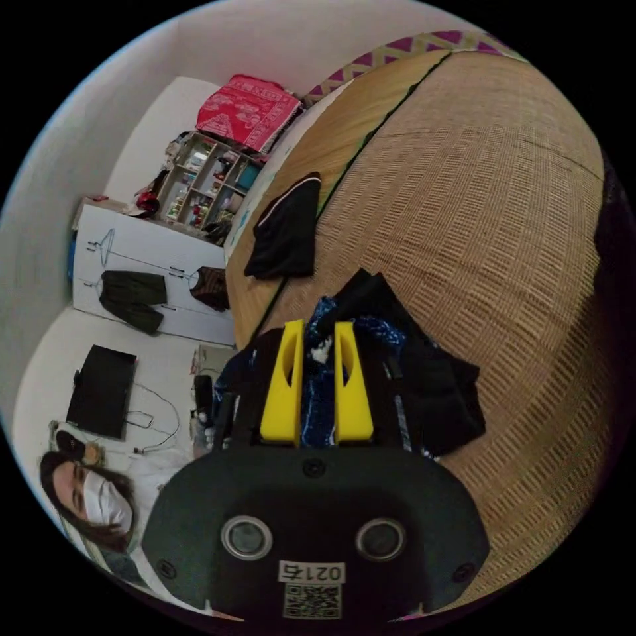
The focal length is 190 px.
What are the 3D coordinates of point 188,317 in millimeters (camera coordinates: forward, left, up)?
(2028, 1651, 64)

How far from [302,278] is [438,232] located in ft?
0.947

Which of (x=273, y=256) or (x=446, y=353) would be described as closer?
(x=446, y=353)

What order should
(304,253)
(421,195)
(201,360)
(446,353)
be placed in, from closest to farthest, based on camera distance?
1. (446,353)
2. (421,195)
3. (304,253)
4. (201,360)

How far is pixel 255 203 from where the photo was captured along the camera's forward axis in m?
1.128

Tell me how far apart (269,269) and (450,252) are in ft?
1.427

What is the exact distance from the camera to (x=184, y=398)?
1.543 meters

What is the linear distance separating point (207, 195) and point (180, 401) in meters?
2.291

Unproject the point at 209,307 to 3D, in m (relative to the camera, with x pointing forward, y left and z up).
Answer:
(2.101, 1.370, 0.195)

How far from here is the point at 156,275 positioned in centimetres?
154.8

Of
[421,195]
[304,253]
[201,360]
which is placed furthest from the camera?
[201,360]

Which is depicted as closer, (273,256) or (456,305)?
(456,305)

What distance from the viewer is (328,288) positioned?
1.124 ft

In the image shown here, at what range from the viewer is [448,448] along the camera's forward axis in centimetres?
13.5

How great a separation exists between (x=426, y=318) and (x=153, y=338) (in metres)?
2.713

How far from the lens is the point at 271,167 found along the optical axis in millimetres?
1198

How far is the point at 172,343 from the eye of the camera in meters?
1.952

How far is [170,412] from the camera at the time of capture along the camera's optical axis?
4.374ft

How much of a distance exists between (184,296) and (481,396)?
250.1 cm

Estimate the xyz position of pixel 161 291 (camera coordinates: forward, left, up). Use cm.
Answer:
(165.3, 177.3, 35.5)

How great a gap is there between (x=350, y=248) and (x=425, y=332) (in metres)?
0.201

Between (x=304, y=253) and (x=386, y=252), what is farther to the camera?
(x=304, y=253)

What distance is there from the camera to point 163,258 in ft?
5.028
